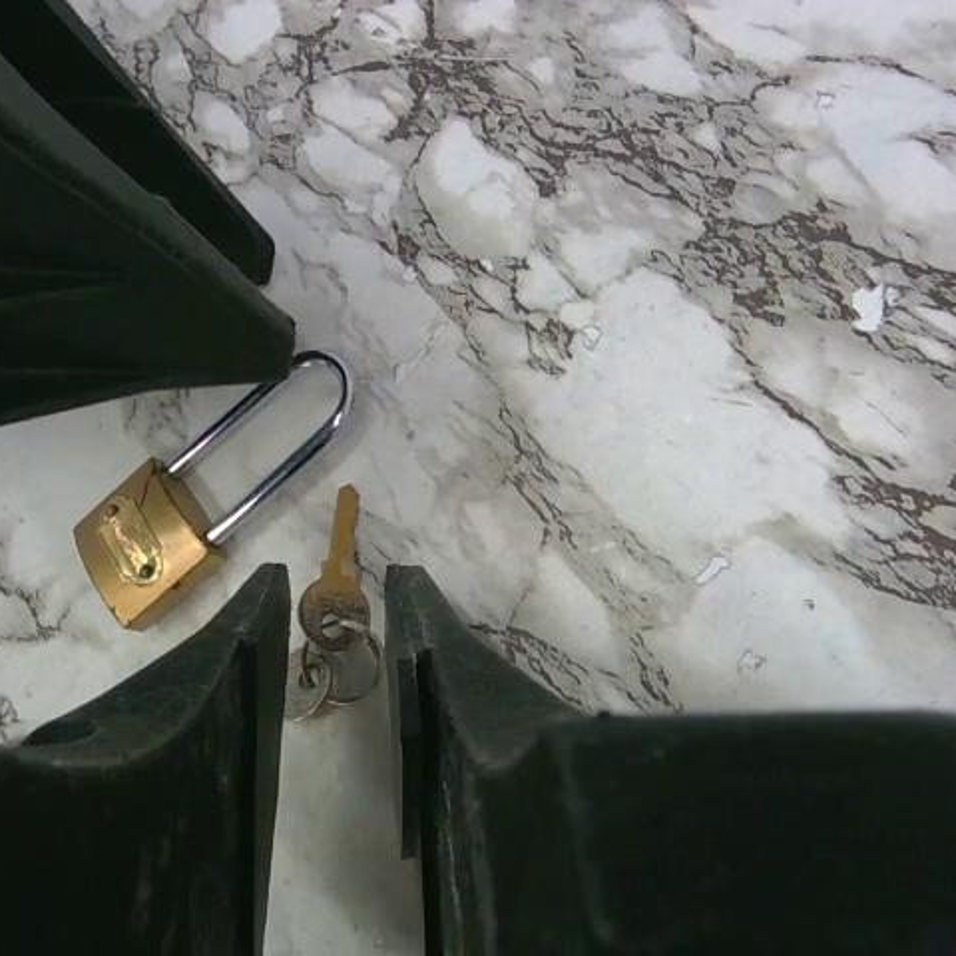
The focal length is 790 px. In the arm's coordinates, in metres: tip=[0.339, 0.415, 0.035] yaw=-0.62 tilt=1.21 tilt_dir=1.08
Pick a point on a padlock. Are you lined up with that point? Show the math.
Padlock: pixel (146, 542)
Spot straight below the gripper: (358, 587)
Offset right in the picture ≈ -0.047 m
Offset up in the picture ≈ 0.012 m
Picture right, in the arm's axes = (cos(yaw), sin(yaw)) = (cos(-0.62), sin(-0.62)) = (0.814, -0.581)
Picture up, in the arm's axes = (-sin(yaw), cos(yaw)) = (0.581, 0.814)
Move = offset right × picture right + offset up × picture up = -0.047 × (0.814, -0.581) + 0.012 × (0.581, 0.814) = (-0.031, 0.037) m
Target = tip + move = (0.339, 0.415) + (-0.031, 0.037) = (0.308, 0.452) m
Distance to move = √((-0.031)² + 0.037²) = 0.048 m
Lined up (within 0.02 m)? 0.048 ≥ 0.02, so no
